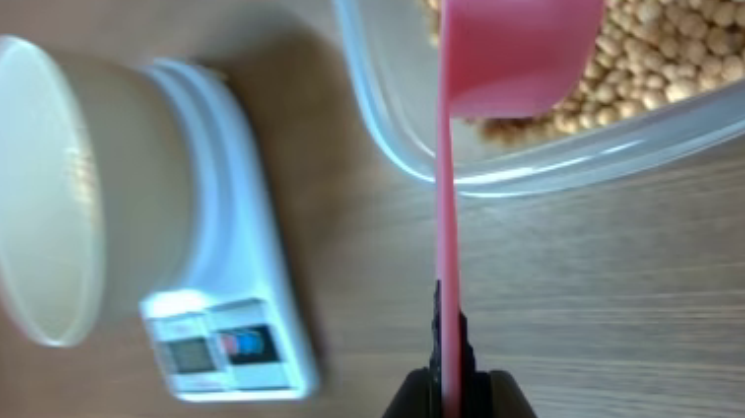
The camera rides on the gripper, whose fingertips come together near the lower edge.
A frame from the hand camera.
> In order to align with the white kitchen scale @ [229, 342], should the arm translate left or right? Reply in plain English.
I'd say left.
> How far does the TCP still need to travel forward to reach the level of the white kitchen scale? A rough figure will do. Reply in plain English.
Close to 0.24 m.
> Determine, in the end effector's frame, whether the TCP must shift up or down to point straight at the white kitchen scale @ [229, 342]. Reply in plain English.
It's down.
